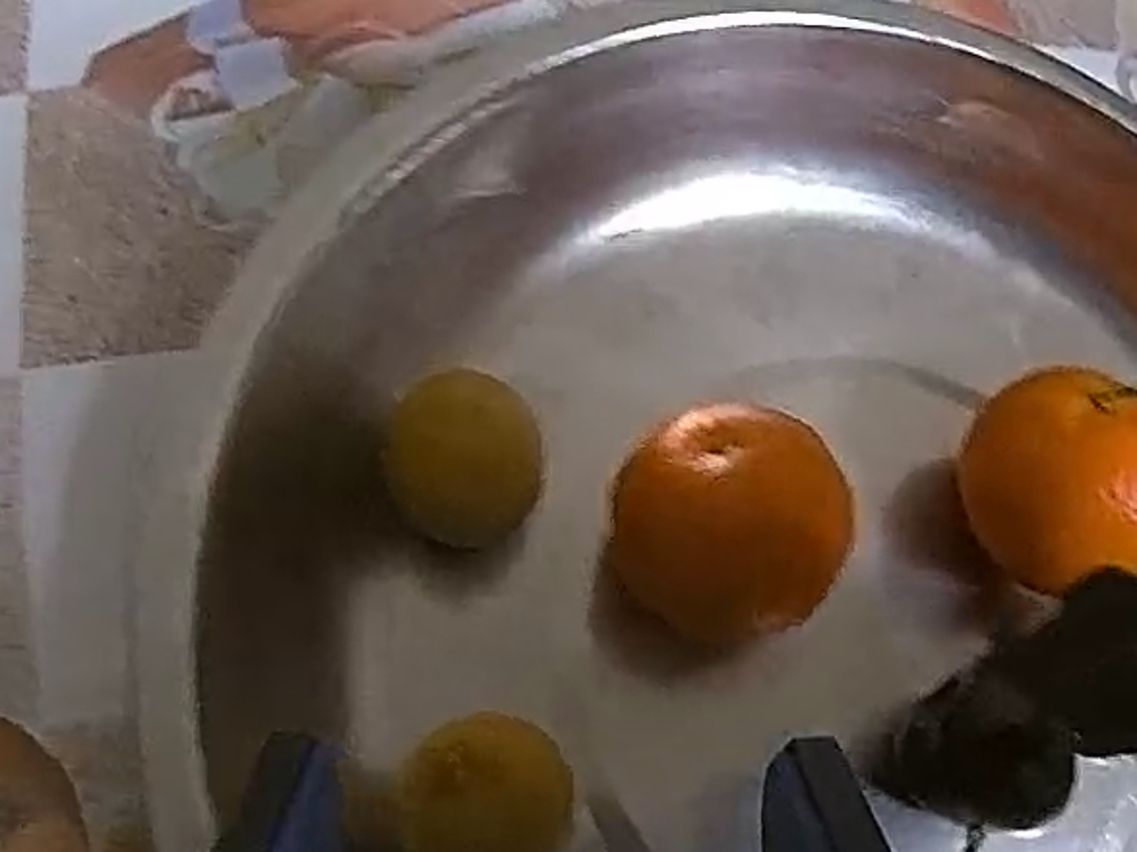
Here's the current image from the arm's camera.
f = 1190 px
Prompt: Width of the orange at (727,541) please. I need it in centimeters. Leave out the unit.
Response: 4

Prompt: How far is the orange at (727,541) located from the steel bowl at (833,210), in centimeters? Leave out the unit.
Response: 9

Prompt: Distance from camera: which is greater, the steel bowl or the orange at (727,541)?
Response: steel bowl

